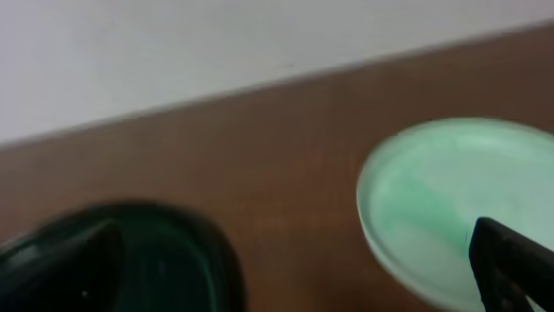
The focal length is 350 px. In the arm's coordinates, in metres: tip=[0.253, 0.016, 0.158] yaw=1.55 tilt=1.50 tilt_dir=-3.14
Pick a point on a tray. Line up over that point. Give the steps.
Tray: pixel (165, 242)
Spot straight below the gripper: below the image
Offset right in the image ≈ -0.176 m
Offset up in the image ≈ 0.177 m
Image right, in the arm's axes = (cos(yaw), sin(yaw)) = (cos(1.55), sin(1.55)) = (0.021, 1.000)
Image up, in the arm's axes = (-sin(yaw), cos(yaw)) = (-1.000, 0.021)
Move = offset right × image right + offset up × image up = -0.176 × (0.021, 1.000) + 0.177 × (-1.000, 0.021) = (-0.181, -0.172) m
Target = tip + move = (0.253, 0.016) + (-0.181, -0.172) = (0.072, -0.156) m
Distance to move = √((-0.181)² + (-0.172)²) = 0.250 m
Lined up already (within 0.02 m)? 0.250 ≥ 0.02, so no
